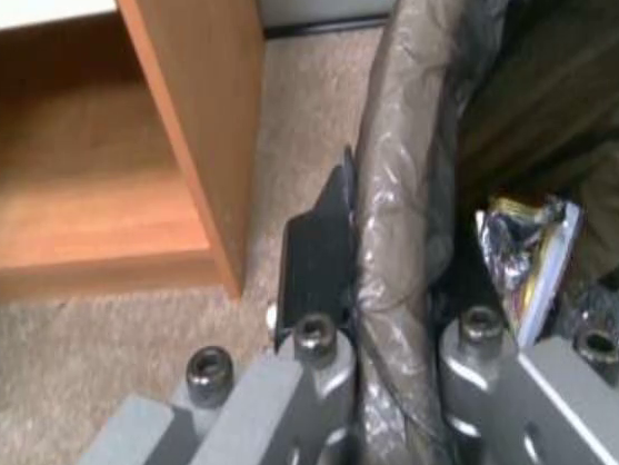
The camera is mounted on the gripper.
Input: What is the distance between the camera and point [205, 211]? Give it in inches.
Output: 17.2 in
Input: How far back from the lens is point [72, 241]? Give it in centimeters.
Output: 52.4 cm
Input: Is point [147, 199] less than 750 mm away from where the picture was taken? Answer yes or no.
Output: Yes
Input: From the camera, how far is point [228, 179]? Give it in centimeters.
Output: 48.6 cm
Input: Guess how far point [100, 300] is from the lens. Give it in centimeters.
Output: 55.8 cm
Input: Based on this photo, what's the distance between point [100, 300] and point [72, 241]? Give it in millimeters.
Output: 58 mm
